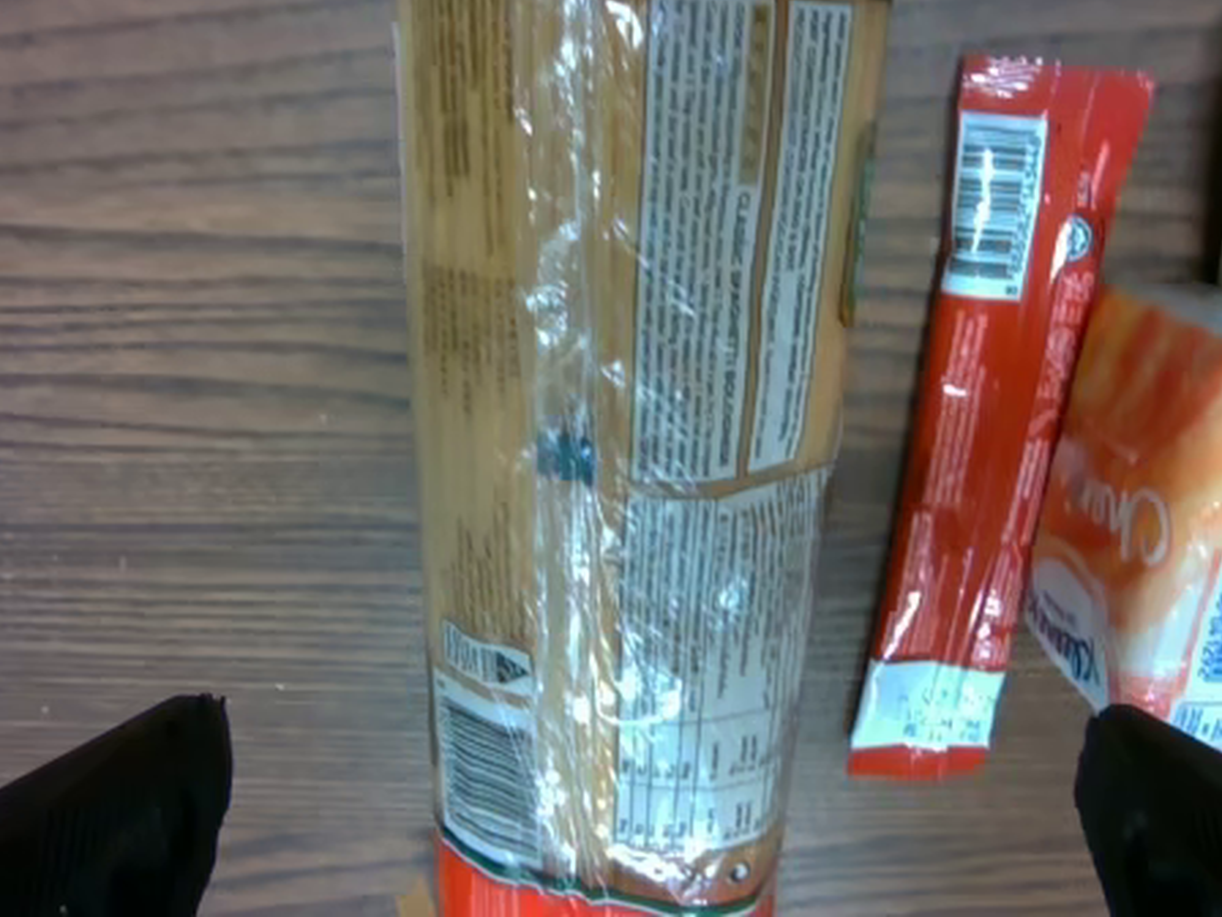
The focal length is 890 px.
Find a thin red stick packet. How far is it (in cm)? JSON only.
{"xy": [1054, 115], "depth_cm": 15.6}
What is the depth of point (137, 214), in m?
0.172
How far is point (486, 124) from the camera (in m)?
0.132
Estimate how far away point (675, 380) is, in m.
0.142
